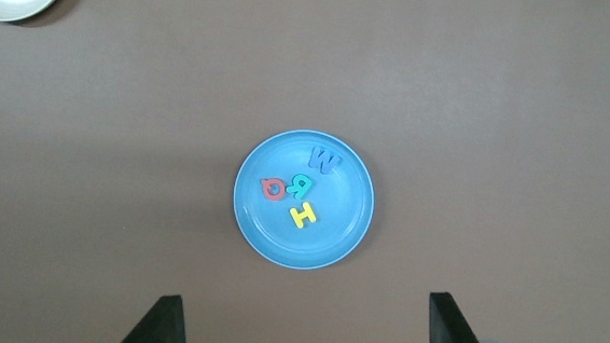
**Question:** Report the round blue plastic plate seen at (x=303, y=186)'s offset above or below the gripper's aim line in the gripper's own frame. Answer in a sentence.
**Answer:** The gripper's vertical error to the round blue plastic plate seen at (x=303, y=186), expressed in its own frame, is 4.7 centimetres down.

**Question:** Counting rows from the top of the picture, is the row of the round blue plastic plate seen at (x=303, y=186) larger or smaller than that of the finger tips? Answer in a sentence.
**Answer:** The row number is smaller for the round blue plastic plate seen at (x=303, y=186).

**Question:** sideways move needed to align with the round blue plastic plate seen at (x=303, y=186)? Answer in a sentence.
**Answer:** Laterally, the round blue plastic plate lies away from the gripper tips by 3.1 centimetres to the left.

